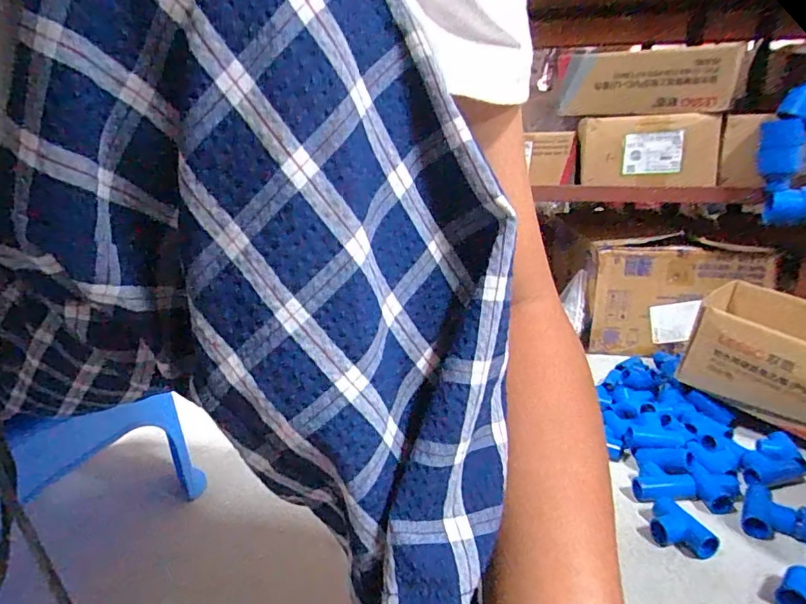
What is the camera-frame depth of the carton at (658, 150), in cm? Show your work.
Opposite edges: (578, 149), (720, 148)
Actual size parallel to the image plane ≈ 25.3 cm
Size in pixels = sqrt((720 - 578)^2 + (149 - 148)^2) = 142 px
Focal length ≈ 500 px
Distance = focal length * actual size / size in pixels = 500 * 25.3 / 142 = 89.1 cm
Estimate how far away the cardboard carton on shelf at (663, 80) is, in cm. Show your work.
Opposite edges: (562, 87), (740, 76)
Actual size parallel to the image plane ≈ 30.8 cm
Size in pixels = sqrt((740 - 562)^2 + (87 - 76)^2) = 178 px
Distance = focal length * actual size / size in pixels = 500 * 30.8 / 178 = 86.5 cm
